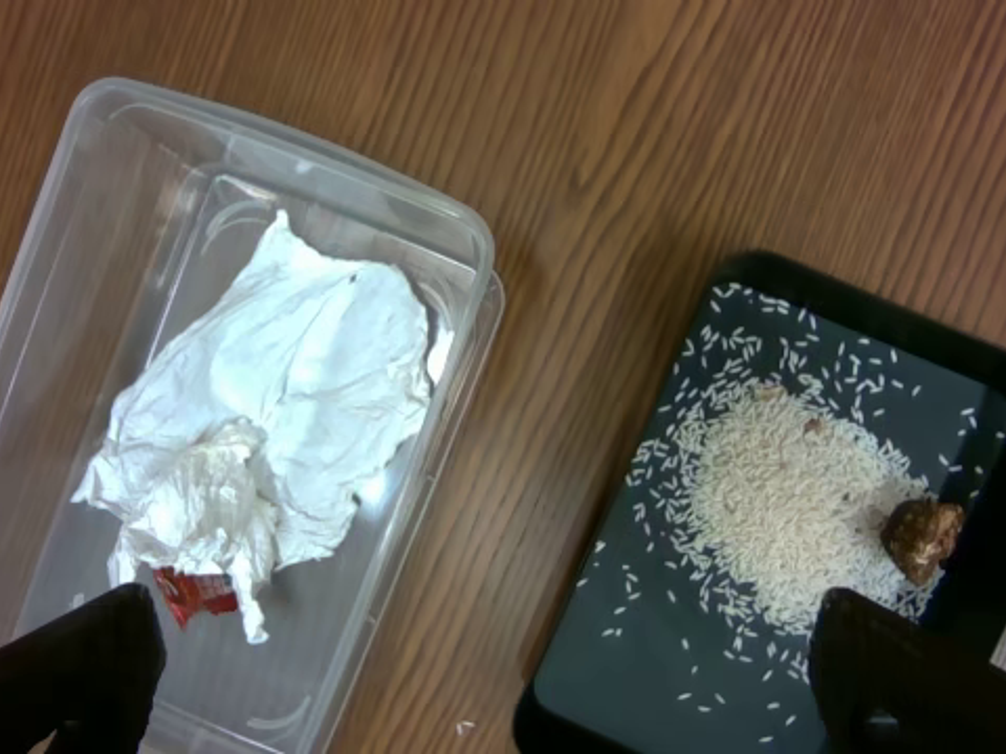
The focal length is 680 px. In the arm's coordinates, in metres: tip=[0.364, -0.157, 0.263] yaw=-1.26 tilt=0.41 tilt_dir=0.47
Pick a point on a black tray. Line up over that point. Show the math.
Black tray: at (602, 704)
Where the gripper would land: (519, 427)
Gap right in the image: about 0.046 m
Gap up in the image: about -0.148 m
Image right, in the arm's axes = (cos(yaw), sin(yaw)) = (cos(-1.26), sin(-1.26)) = (0.306, -0.952)
Image up, in the arm's axes = (-sin(yaw), cos(yaw)) = (0.952, 0.306)
Move = gap right * image right + gap up * image up = 0.046 * (0.306, -0.952) + (-0.148) * (0.952, 0.306) = (-0.127, -0.089) m
New position = tip + move = (0.364, -0.157) + (-0.127, -0.089) = (0.237, -0.246) m
Length of the move = sqrt((-0.127)^2 + (-0.089)^2) = 0.155 m
Lined up before moving (within 0.02 m)? 0.155 >= 0.02, so no
